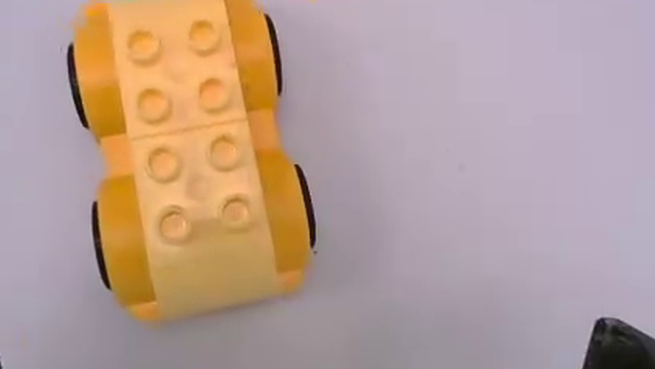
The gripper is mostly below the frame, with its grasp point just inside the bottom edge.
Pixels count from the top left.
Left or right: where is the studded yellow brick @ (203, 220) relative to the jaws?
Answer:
Left.
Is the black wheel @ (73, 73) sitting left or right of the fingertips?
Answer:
Left.
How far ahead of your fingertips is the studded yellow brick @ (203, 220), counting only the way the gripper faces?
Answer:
About 6 cm.
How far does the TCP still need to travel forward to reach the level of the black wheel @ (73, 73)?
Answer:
About 9 cm.
